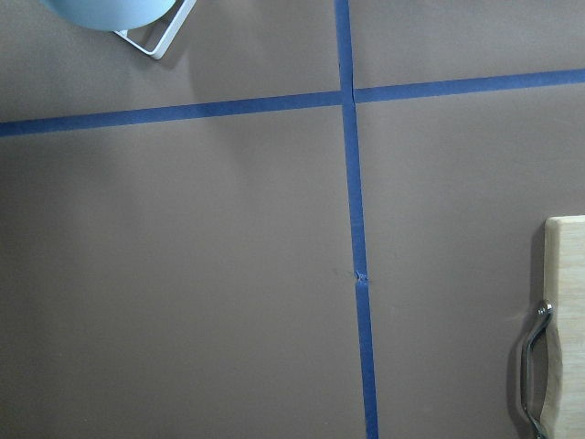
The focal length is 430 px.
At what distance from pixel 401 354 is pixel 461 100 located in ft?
0.642

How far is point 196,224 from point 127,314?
8.9cm

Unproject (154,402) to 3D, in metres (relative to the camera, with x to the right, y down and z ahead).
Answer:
(-0.110, 0.143, 0.335)

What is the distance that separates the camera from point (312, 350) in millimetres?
330

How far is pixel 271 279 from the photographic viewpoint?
1.060ft

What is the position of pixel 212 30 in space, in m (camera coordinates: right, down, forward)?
(-0.057, -0.136, 0.302)

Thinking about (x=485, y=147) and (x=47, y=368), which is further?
(x=47, y=368)

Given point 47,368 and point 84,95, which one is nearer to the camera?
point 84,95

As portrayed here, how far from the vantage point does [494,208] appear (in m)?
0.316

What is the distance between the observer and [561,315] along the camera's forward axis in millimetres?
310

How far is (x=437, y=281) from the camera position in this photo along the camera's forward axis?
0.323m

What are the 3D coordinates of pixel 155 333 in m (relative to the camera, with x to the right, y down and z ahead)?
(-0.106, 0.086, 0.328)

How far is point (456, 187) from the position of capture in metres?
0.314

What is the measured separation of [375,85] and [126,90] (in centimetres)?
17.9

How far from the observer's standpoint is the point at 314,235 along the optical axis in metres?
0.319

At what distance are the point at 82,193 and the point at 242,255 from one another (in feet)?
0.417

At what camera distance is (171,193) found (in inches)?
12.42

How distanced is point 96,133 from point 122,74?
47 mm

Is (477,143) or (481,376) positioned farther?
(481,376)

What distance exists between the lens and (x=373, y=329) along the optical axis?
328 mm

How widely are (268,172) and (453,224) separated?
0.471ft
